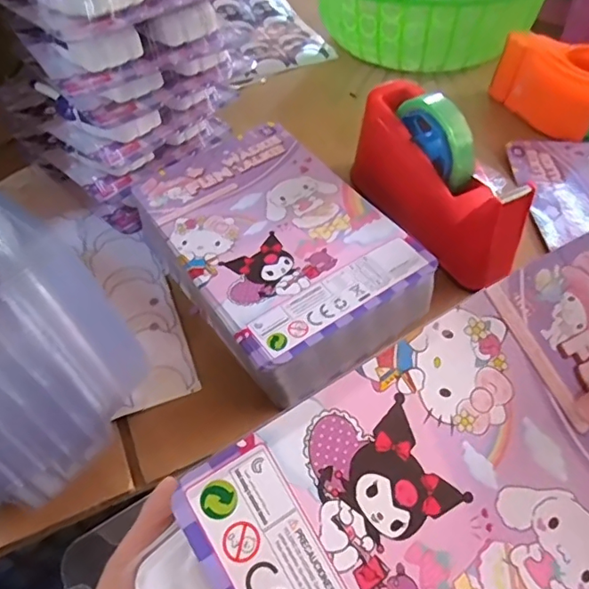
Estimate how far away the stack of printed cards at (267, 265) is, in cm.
48.7
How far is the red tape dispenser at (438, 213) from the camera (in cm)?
49.3
